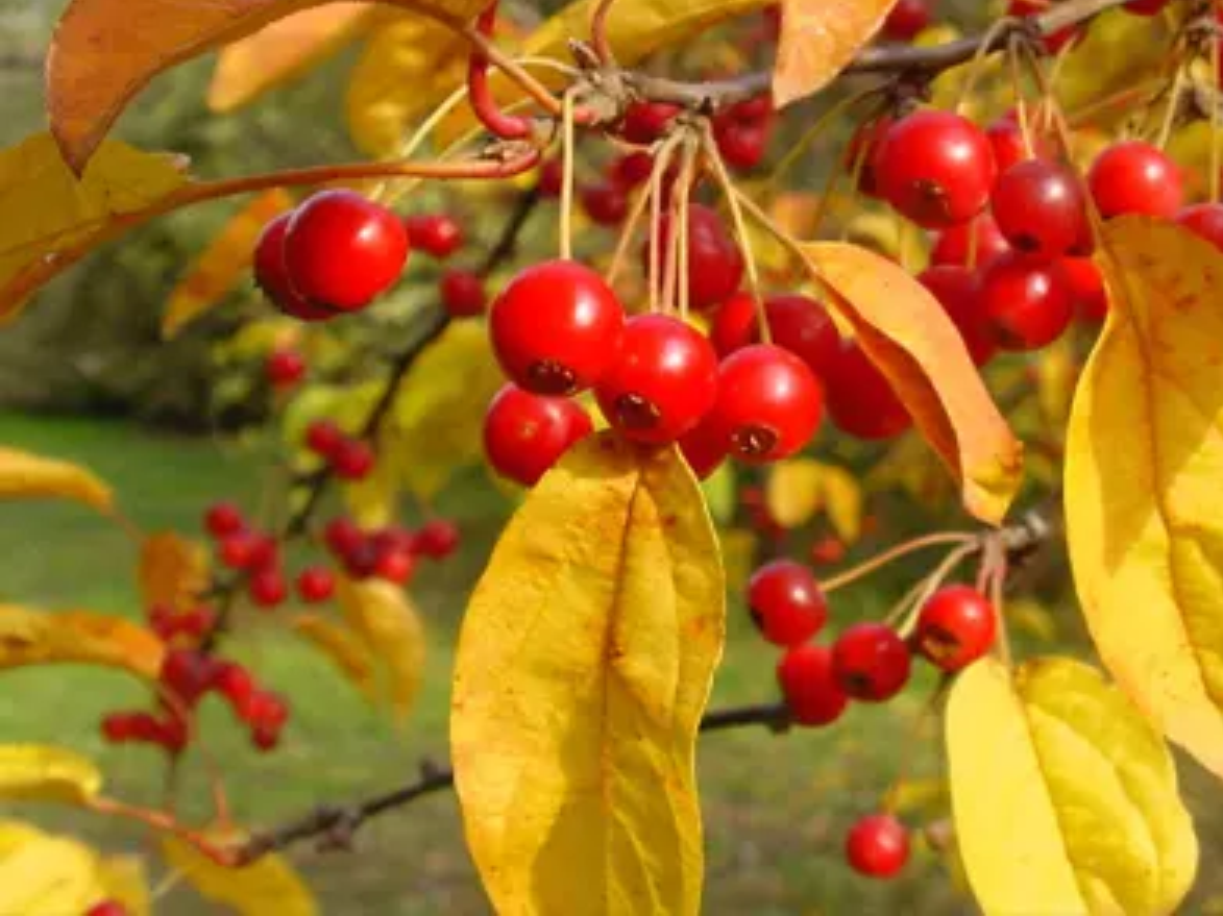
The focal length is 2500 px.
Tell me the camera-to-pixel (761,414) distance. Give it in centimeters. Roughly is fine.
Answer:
25 centimeters
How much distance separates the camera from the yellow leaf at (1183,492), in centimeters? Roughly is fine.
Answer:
25 centimeters
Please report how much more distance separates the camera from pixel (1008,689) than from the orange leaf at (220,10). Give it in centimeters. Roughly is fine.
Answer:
9 centimeters
